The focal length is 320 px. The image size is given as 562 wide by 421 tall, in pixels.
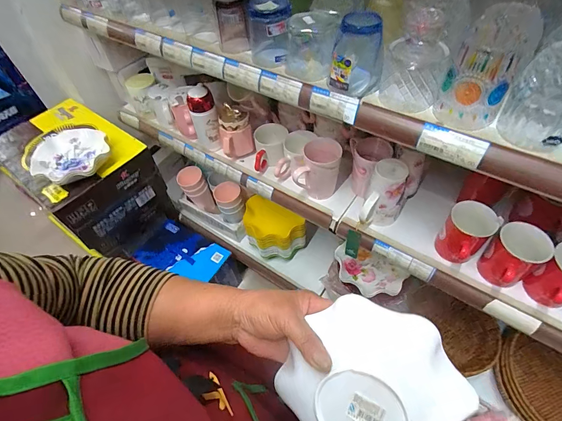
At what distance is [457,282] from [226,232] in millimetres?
670

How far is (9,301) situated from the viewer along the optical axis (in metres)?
0.201

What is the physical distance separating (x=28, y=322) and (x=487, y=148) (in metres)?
0.482

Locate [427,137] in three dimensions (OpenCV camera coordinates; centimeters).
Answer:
(19.3, -9.7, 42.1)

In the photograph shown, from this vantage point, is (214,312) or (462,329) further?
(462,329)

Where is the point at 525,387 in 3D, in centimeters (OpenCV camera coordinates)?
(53.8, 38.9, 70.2)

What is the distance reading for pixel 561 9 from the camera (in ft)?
1.446

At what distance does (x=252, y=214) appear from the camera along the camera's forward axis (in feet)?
3.035

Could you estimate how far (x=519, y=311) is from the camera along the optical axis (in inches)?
21.90

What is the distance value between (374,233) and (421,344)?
410 millimetres

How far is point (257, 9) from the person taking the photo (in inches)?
19.52

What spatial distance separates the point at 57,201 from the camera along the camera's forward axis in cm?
75.2

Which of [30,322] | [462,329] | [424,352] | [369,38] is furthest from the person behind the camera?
[462,329]

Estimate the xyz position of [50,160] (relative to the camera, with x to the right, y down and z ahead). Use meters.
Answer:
(-0.575, -0.126, 0.794)

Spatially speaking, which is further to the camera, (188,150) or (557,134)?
(188,150)

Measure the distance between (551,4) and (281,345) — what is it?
574mm

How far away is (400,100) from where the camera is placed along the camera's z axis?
43.8 cm

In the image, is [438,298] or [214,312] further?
[438,298]

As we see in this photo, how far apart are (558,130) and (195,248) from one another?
90.8 centimetres

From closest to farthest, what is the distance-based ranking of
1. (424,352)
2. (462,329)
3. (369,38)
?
1. (424,352)
2. (369,38)
3. (462,329)

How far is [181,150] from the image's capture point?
2.933ft

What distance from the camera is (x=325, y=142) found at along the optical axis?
676 mm

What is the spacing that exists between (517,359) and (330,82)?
0.749 meters
